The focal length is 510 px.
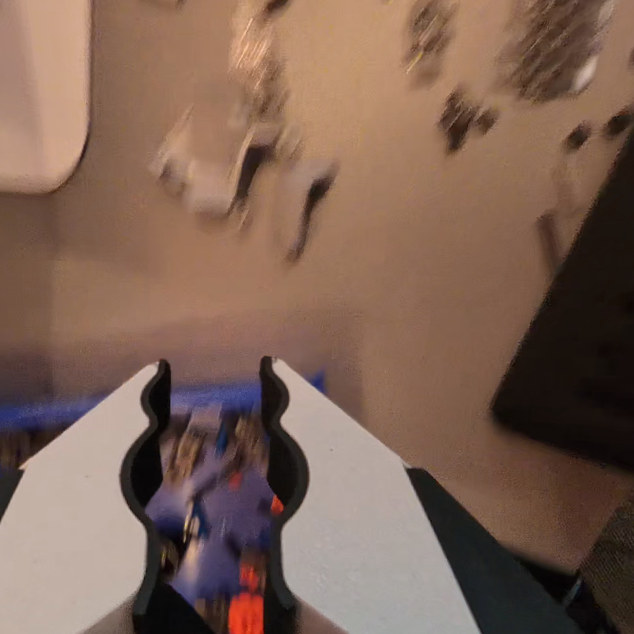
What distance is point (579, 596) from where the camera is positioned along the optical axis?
310 millimetres

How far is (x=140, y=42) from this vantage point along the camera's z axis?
0.28 meters

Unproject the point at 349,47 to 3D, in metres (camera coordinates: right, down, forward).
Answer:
(0.009, -0.120, 0.274)

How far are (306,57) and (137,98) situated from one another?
8.6 centimetres

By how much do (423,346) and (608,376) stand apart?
0.08m

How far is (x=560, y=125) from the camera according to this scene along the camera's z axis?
0.28 metres

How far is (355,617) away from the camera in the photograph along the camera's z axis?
0.208 ft

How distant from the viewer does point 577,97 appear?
27.5 centimetres

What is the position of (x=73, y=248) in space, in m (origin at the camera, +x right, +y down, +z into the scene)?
(-0.141, -0.038, 0.282)

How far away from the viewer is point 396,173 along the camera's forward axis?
10.95 inches

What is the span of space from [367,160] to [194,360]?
0.440ft

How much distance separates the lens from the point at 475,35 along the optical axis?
0.897 feet

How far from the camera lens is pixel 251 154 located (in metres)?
0.27

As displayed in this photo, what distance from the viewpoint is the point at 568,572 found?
11.47 inches

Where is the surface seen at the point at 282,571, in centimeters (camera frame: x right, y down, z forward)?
(-0.5, 3.7, 6.9)
